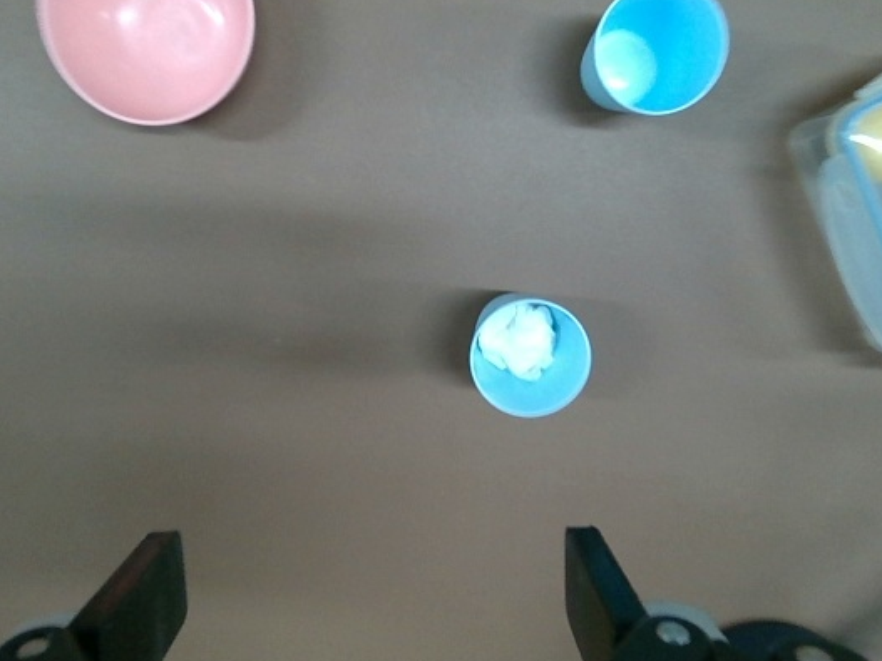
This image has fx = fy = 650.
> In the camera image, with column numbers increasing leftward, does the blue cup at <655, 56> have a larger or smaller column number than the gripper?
smaller
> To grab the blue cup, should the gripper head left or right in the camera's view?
right
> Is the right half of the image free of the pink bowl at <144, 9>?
yes
